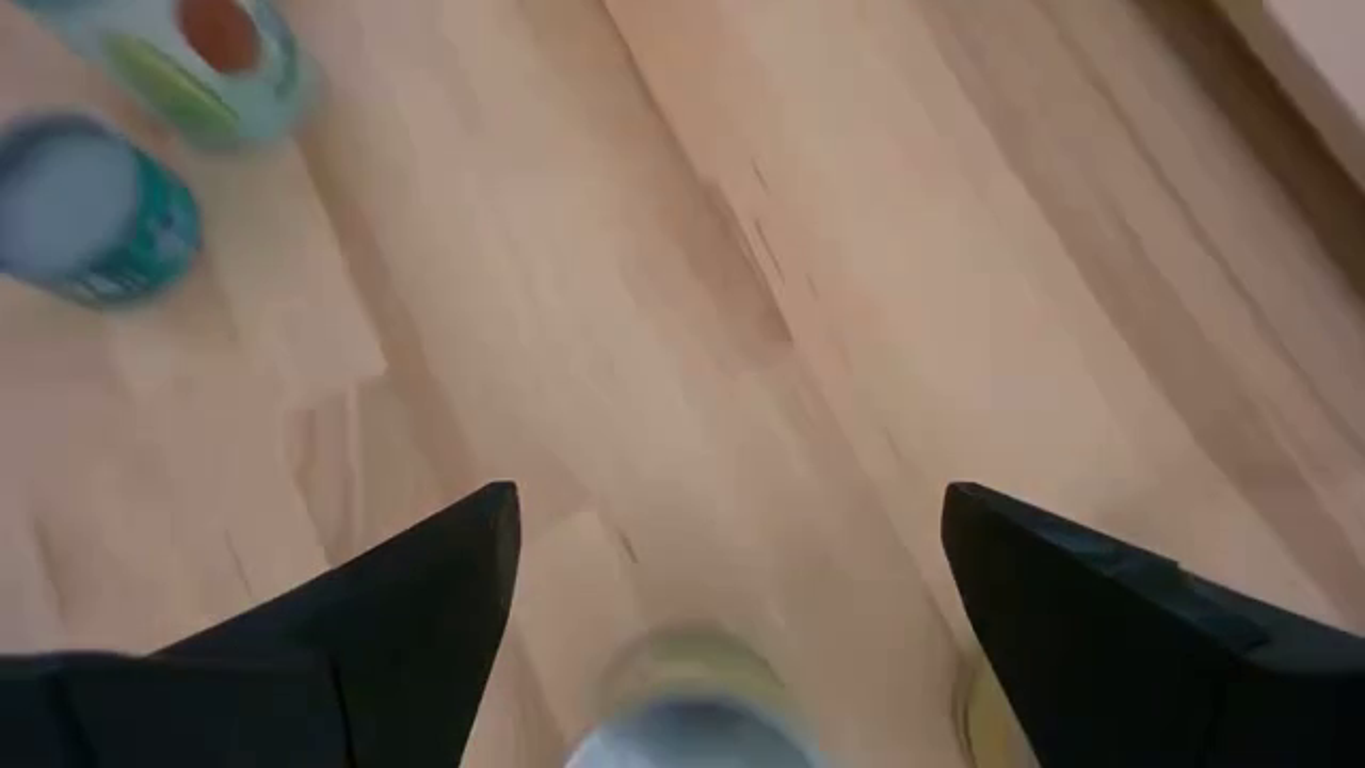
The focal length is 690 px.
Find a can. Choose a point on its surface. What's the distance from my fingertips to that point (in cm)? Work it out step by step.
Where the fingertips would meet: at (744, 505), depth ~ 10.9 cm
Can: at (101, 235), depth ~ 24.0 cm
Forward = object depth - fingertip depth = 24.0 - 10.9 = 13.1 cm
Right of the fingertips ~ -21.3 cm
Down from the fingertips ~ -7.2 cm
Total distance = sqrt(forward**2 + right**2 + down**2) = sqrt(13.1**2 + (-21.3)**2 + (-7.2)**2) = 26.0 cm
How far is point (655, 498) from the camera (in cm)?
24.8
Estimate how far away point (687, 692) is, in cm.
23.4
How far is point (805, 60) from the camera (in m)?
0.283
